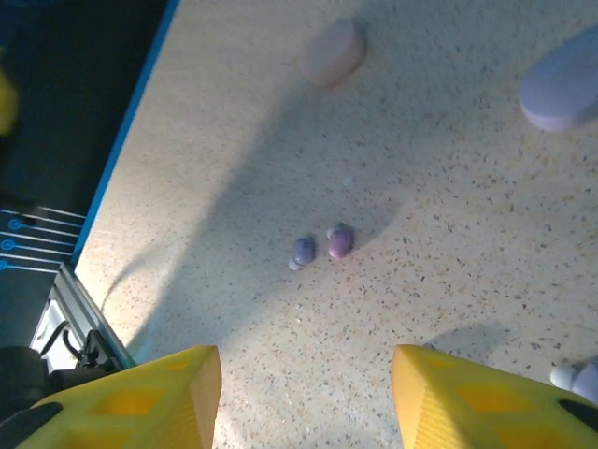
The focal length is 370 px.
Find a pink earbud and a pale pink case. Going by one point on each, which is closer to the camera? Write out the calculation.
Pink earbud: pixel (339, 242), depth ≈ 27.5 cm
Pale pink case: pixel (333, 51), depth ≈ 30.6 cm
Depths: 27.5 < 30.6
Closer to the camera: pink earbud
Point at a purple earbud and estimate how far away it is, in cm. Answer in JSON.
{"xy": [304, 251], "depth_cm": 29.5}
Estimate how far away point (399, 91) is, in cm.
28.6
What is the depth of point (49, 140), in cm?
58.8
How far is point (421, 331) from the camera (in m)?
0.235
